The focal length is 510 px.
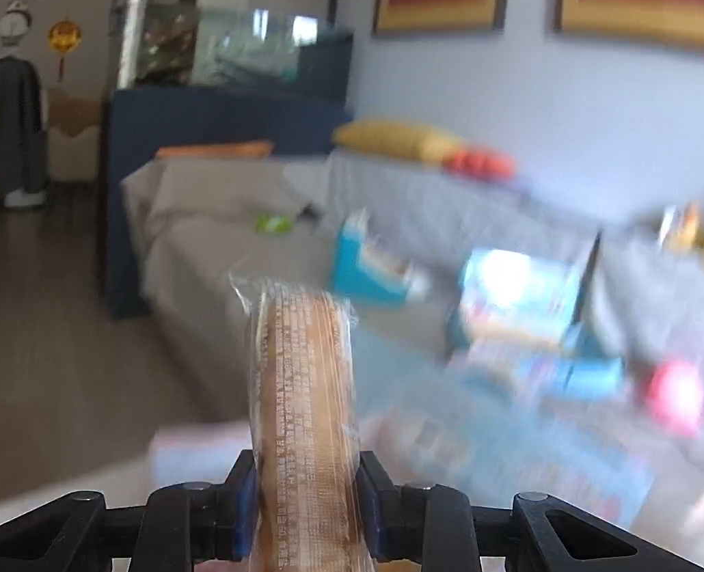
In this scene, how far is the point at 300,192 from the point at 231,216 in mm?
280

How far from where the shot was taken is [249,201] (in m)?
1.71

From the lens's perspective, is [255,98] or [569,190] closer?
[569,190]

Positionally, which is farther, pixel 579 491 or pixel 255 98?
pixel 255 98

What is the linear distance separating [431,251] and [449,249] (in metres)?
0.06

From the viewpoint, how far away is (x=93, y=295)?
6.661 feet

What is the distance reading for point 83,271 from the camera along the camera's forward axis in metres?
2.28

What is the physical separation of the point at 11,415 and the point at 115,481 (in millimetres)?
1115

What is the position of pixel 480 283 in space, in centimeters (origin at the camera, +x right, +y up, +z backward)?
(28.0, 0.8, -109.7)

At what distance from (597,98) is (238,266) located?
3.519ft

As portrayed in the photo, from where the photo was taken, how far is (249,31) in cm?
188.6

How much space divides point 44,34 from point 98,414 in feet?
14.78

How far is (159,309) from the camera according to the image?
159.3 centimetres

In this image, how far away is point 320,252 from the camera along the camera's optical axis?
1.43 meters

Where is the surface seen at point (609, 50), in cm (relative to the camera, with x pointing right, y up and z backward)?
(71.0, 65.4, -116.7)

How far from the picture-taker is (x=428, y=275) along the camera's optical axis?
4.516 ft

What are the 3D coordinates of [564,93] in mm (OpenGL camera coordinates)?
(620, 564, -1324)

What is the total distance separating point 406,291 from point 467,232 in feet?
1.09

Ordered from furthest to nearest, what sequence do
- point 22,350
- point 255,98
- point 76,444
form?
point 255,98, point 22,350, point 76,444

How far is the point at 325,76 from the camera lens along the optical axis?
6.825 ft

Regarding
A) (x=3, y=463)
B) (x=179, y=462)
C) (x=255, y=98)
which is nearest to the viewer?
(x=179, y=462)

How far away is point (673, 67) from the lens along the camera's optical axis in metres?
1.02
